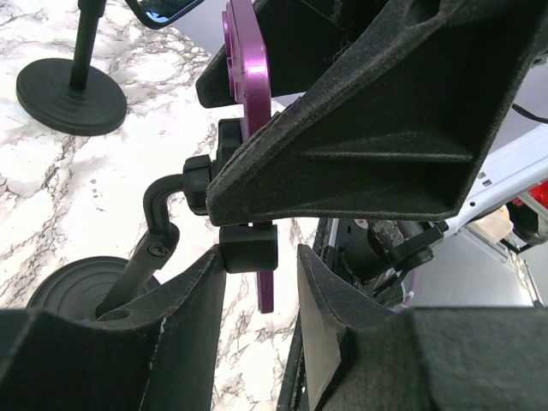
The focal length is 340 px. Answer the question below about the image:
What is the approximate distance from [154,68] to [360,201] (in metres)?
0.50

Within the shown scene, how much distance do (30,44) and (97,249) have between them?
11.35 inches

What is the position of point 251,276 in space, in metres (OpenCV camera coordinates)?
(-0.030, 0.078, 0.396)

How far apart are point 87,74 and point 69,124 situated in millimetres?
63

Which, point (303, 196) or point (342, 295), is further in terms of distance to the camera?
point (303, 196)

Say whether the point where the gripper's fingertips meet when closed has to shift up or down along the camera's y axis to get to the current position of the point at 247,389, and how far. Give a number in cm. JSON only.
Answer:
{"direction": "down", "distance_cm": 15.4}

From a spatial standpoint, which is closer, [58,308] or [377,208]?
[377,208]

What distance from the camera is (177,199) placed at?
1.311 ft

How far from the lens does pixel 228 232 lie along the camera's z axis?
0.13 m

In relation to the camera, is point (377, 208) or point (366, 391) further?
point (377, 208)

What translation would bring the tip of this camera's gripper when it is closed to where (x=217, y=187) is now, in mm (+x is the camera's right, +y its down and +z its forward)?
(-11, -26, -47)

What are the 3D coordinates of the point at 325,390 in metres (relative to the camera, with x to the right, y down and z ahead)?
(0.010, 0.036, 0.066)

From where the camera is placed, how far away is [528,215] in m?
1.29

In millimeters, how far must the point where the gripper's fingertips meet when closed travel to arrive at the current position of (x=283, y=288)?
274

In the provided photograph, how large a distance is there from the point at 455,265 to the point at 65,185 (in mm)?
668

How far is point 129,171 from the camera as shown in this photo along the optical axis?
385 millimetres

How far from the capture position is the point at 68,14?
47.3 cm

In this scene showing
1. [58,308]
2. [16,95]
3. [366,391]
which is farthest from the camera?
[16,95]

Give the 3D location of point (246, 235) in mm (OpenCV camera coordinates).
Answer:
(-12, 10, 130)

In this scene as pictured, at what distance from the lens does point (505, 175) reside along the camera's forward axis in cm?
35.5

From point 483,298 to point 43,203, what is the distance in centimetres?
72.8

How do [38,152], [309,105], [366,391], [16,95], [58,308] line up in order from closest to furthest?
[366,391] < [309,105] < [58,308] < [38,152] < [16,95]

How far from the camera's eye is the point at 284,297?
40.5 cm

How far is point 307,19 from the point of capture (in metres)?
0.15

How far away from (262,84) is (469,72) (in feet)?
0.17

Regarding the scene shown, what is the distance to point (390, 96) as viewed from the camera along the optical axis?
0.290ft

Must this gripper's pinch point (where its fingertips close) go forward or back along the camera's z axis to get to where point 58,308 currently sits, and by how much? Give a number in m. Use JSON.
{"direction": "forward", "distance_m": 0.114}
